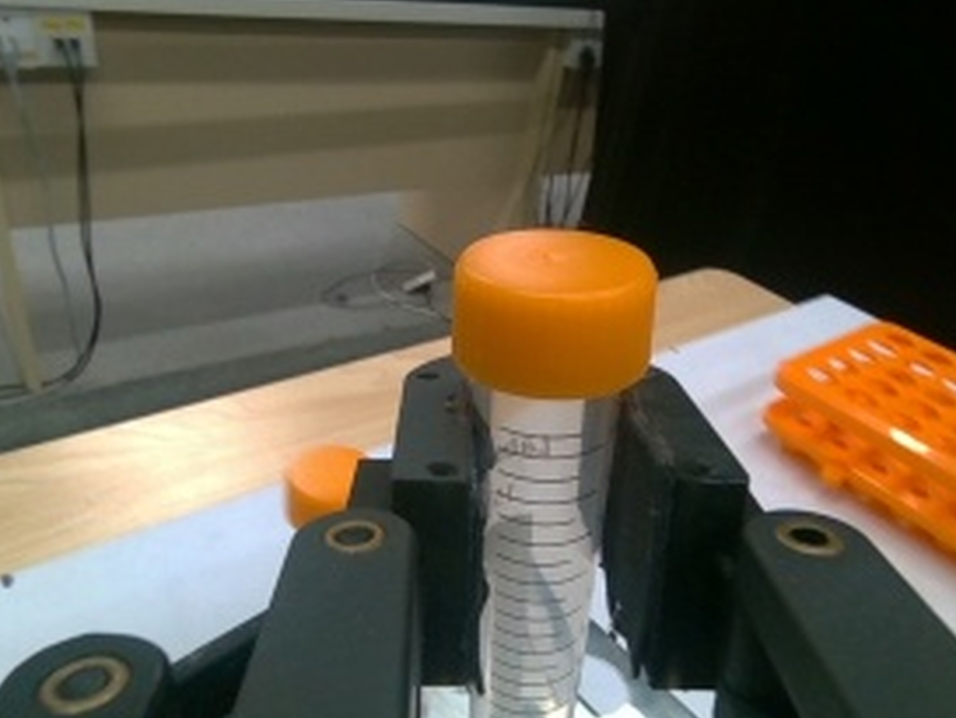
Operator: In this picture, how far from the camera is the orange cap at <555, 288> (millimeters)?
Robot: 84
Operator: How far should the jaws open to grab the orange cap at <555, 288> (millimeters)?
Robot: 23
